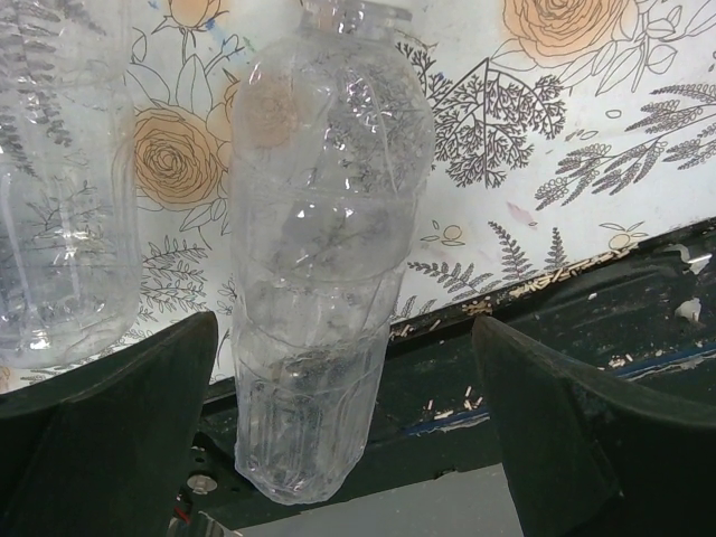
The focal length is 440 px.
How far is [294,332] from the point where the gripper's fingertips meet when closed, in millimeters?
20

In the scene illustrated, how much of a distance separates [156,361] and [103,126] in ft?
0.335

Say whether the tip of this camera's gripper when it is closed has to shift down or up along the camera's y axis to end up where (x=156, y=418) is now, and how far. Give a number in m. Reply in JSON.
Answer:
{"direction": "down", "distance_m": 0.018}

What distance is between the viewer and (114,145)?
0.536ft

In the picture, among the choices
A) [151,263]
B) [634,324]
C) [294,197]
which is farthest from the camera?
[634,324]

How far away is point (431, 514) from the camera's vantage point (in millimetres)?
328

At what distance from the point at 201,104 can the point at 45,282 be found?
114mm

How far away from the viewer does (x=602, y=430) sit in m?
0.073

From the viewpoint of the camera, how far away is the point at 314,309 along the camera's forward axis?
132 millimetres

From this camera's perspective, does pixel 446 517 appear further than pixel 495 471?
Yes

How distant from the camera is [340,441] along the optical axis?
170mm

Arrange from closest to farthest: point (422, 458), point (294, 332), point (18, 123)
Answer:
point (294, 332)
point (18, 123)
point (422, 458)

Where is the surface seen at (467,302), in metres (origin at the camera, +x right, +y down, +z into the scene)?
(0.057, 0.015, 0.214)

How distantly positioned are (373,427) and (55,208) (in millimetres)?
203

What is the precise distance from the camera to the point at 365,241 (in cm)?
12.4

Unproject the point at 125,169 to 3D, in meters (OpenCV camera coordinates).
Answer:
(-0.087, -0.040, 0.169)

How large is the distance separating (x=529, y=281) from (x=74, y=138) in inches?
7.81

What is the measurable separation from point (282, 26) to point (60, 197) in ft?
0.369

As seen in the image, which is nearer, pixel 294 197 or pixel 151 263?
pixel 294 197

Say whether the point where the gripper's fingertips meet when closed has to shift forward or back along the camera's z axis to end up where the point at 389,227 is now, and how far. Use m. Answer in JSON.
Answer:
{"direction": "back", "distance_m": 0.024}

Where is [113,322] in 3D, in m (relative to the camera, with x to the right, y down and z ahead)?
(-0.105, 0.022, 0.195)

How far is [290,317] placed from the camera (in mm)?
134

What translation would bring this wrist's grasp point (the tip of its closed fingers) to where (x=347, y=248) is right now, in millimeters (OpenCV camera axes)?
(1, -25, -26)

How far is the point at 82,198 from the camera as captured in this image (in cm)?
17.6

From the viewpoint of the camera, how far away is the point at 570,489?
0.277ft

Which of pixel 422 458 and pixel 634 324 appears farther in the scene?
pixel 422 458

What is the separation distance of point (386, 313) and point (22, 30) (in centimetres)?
15.1
